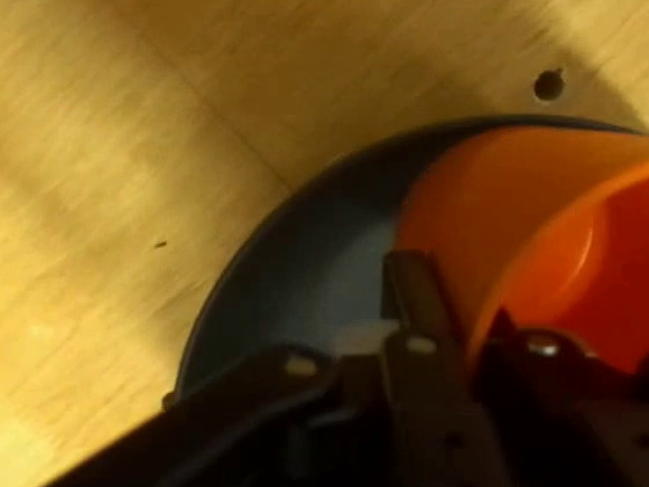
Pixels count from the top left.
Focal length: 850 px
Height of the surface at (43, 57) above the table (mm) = 0
